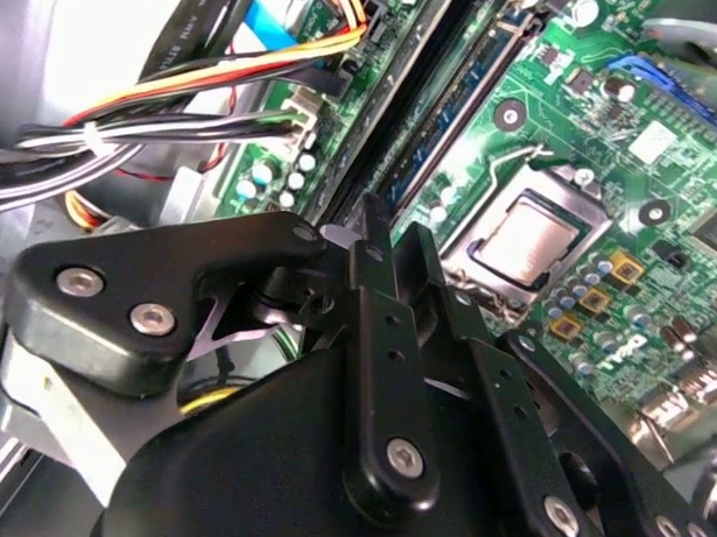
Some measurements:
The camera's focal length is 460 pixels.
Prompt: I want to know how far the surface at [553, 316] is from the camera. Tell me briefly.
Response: Roughly 8.2 inches.

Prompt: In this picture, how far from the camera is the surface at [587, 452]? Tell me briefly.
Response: 4.0 inches, roughly.

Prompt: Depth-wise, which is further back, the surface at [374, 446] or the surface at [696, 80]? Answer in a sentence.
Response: It would be the surface at [696, 80].

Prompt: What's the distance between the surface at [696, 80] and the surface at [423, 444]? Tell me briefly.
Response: About 5.2 inches apart.

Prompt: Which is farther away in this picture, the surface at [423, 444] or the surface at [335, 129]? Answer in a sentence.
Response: It's the surface at [335, 129].

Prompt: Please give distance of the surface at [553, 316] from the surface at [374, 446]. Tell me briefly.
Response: Around 6.6 inches.

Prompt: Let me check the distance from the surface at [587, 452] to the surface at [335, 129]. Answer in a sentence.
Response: I'd say 5.2 inches.

